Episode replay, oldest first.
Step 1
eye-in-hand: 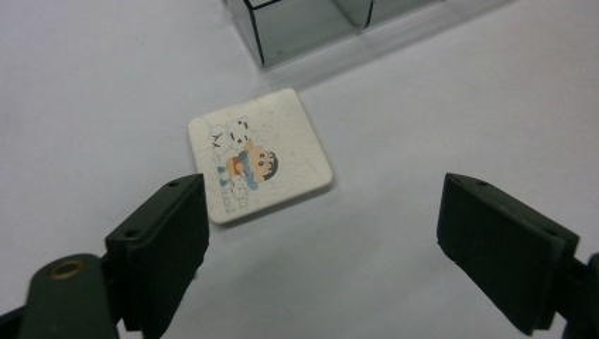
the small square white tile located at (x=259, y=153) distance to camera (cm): 14.4
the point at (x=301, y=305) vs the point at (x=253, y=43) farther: point at (x=253, y=43)
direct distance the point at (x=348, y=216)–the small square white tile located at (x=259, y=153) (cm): 5.0
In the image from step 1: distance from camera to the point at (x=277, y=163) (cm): 14.2
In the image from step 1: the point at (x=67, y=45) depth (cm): 18.6
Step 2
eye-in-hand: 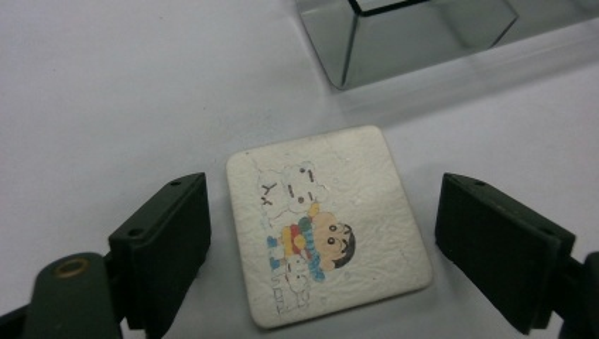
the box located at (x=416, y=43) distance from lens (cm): 9.8
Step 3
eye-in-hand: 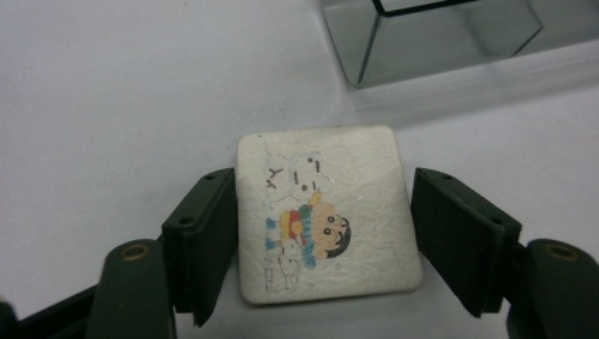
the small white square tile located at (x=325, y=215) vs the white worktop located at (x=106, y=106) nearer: small white square tile
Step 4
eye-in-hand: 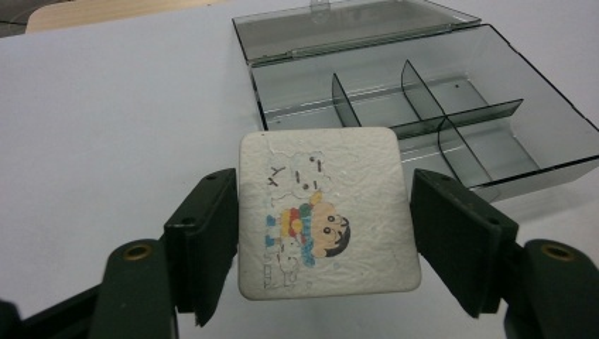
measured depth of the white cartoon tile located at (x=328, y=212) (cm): 8.9
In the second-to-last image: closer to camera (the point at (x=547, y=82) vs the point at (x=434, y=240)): point at (x=434, y=240)
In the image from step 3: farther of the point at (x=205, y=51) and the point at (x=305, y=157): point at (x=205, y=51)
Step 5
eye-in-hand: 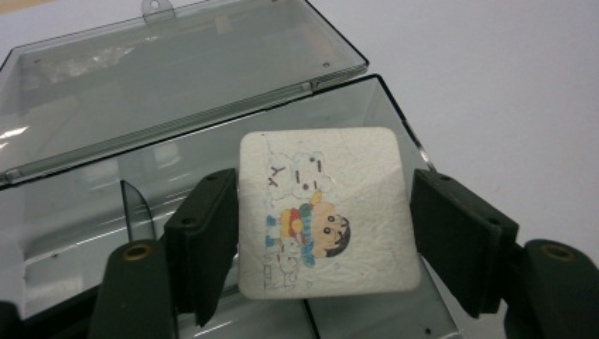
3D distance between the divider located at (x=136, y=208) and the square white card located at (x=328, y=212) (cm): 9.8
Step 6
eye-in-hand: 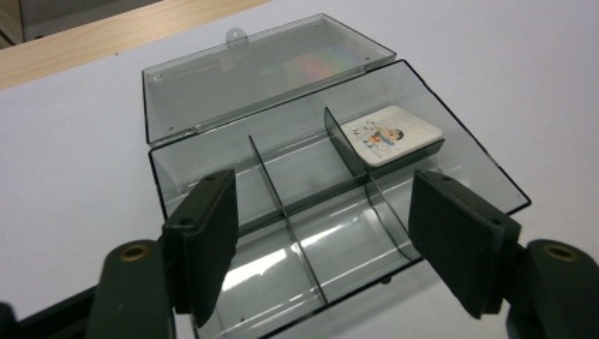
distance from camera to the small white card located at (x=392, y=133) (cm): 21.1
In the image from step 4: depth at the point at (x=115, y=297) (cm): 5.3
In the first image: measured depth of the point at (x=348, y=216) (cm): 13.3
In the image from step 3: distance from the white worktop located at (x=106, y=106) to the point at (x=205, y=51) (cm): 4.6
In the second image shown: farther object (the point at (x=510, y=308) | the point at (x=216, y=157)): point at (x=216, y=157)
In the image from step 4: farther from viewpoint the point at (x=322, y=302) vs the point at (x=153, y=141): point at (x=153, y=141)
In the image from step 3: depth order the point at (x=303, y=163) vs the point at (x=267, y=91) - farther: point at (x=267, y=91)
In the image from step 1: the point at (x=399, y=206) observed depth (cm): 13.4
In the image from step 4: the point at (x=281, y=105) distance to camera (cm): 23.8
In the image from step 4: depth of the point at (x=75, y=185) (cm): 20.2
